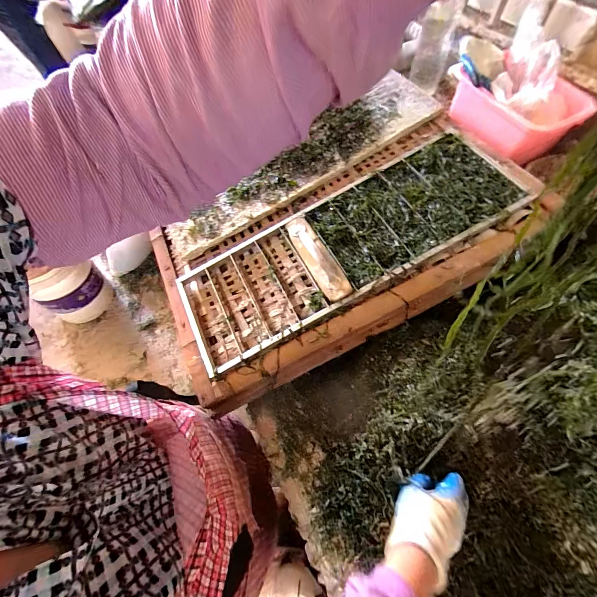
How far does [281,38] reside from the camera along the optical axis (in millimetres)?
118

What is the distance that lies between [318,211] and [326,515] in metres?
0.59

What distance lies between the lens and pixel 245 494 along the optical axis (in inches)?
22.45

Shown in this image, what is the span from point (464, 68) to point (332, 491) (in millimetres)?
940

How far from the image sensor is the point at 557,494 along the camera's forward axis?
0.49 m

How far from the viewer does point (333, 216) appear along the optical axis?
672mm

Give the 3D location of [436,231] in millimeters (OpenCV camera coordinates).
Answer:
(272, -132, 604)

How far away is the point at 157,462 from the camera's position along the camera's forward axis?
302mm

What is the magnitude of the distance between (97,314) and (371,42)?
1.90 meters

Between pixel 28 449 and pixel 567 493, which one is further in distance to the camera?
pixel 567 493

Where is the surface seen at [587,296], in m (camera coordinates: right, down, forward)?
(0.506, -0.003, 0.539)

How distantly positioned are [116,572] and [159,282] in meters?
1.74

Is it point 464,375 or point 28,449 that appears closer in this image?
point 28,449

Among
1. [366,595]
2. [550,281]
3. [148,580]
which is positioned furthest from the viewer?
[550,281]

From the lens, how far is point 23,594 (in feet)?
0.53

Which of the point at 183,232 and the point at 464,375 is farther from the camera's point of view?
the point at 183,232

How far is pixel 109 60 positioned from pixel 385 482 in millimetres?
591

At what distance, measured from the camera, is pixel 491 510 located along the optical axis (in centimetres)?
48.0

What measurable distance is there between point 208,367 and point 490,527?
1.759 feet

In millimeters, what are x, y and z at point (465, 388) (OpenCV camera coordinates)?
(273, 147, 502)

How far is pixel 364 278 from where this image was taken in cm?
60.5

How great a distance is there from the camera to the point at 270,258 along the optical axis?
2.300ft

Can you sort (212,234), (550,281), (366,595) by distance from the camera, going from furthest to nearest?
1. (212,234)
2. (550,281)
3. (366,595)
